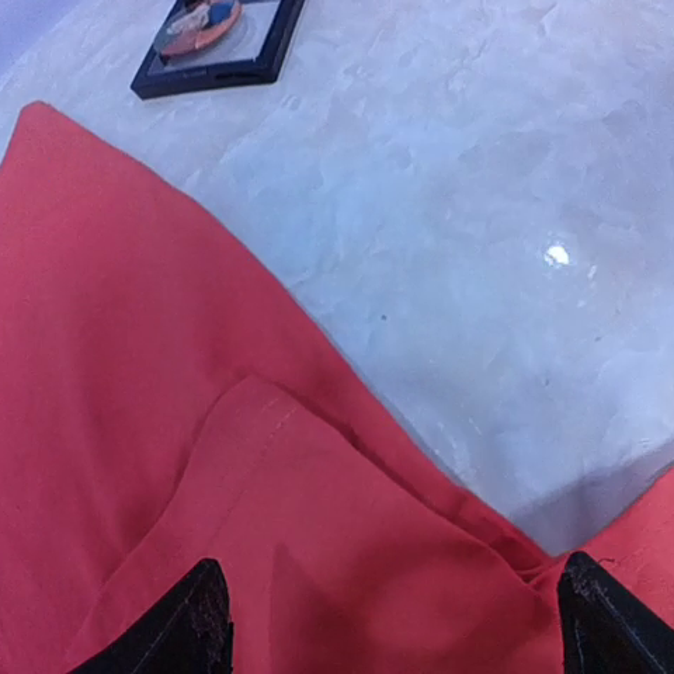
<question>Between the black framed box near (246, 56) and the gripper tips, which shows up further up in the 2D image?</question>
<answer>In the 2D image, the black framed box near (246, 56) appears further up.</answer>
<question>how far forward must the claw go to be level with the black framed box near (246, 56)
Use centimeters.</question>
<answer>The remaining forward travel before the fingers are even with the black framed box near (246, 56) is 14.9 cm.</answer>
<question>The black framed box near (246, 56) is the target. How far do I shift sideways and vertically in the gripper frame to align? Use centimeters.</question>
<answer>The alignment correction needed for the black framed box near (246, 56) in gripper coordinates is 5.9 cm to the left and 11.4 cm up.</answer>
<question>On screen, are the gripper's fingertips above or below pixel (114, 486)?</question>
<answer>In the image, the gripper's fingertips are below pixel (114, 486).</answer>
